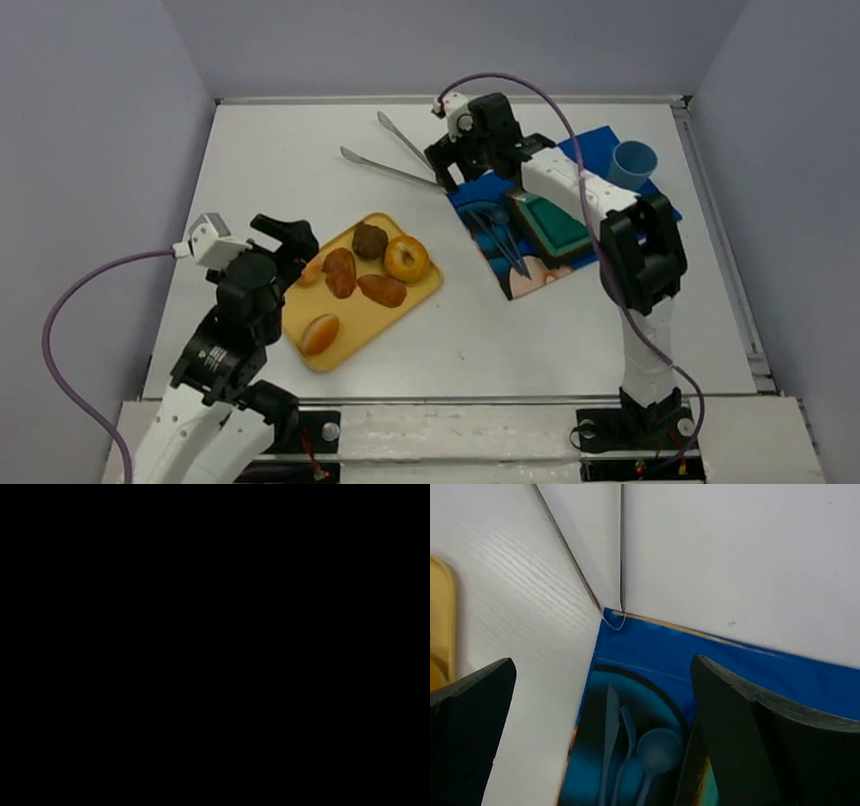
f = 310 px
Is the blue placemat at 736,662 less than 30 cm away from the gripper tips or not? Write 1 for yes and 0 for no. 1
